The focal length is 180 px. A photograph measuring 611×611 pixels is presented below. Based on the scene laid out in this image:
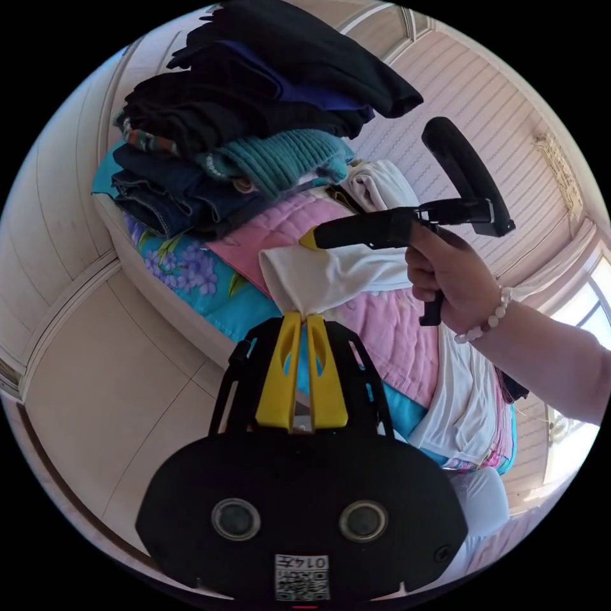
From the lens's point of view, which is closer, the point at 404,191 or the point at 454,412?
the point at 454,412

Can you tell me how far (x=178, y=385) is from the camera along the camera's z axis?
59.8 cm

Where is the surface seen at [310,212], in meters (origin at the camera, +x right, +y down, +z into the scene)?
(0.005, -0.222, 0.363)

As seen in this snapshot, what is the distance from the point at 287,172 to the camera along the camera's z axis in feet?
0.619

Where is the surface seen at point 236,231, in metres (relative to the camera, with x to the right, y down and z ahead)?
(-0.116, -0.131, 0.258)

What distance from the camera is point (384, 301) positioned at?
32.7 centimetres

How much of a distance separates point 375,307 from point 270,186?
256 mm

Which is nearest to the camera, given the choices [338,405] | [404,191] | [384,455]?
[384,455]

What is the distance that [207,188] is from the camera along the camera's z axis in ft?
0.605

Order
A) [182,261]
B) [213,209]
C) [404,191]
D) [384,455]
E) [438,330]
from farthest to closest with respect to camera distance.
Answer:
[404,191] > [438,330] > [182,261] > [213,209] > [384,455]

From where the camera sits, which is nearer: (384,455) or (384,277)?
(384,455)

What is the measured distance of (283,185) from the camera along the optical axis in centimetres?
20.2

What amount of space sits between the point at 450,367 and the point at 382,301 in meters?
0.250

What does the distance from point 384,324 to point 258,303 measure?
21.7 centimetres

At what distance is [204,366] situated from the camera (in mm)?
684

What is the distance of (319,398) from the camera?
0.224 feet

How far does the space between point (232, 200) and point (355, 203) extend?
42.5 centimetres

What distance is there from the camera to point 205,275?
26.1 cm

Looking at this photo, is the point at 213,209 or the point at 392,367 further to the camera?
the point at 392,367

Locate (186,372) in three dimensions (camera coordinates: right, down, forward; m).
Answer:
(-0.521, 0.253, 0.639)

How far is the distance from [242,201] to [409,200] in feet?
1.960

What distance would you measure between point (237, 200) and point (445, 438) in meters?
0.675

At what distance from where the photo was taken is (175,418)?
532 mm
